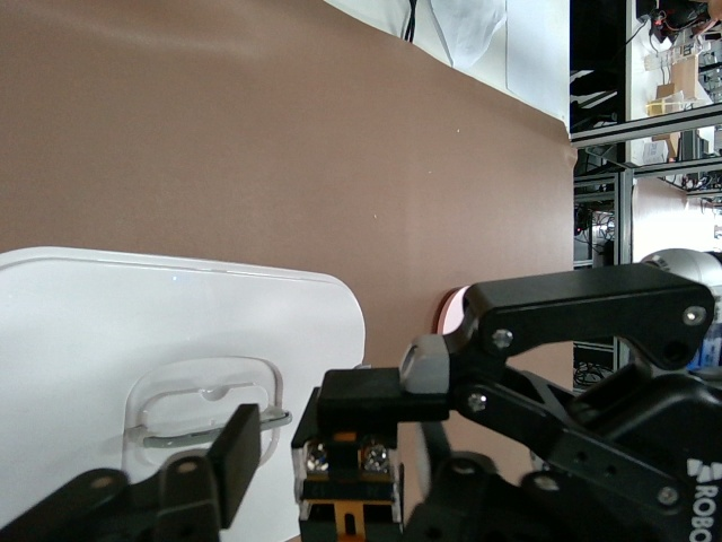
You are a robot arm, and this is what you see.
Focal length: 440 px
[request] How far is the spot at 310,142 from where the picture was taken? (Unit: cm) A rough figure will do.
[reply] 58 centimetres
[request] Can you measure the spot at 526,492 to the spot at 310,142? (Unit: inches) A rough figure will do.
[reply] 21 inches
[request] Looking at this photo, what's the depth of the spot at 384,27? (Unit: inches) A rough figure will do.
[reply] 27 inches
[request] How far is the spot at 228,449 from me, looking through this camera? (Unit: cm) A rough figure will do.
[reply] 13 centimetres
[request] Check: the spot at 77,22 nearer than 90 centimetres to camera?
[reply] Yep
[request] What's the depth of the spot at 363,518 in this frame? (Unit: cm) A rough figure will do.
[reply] 13 centimetres
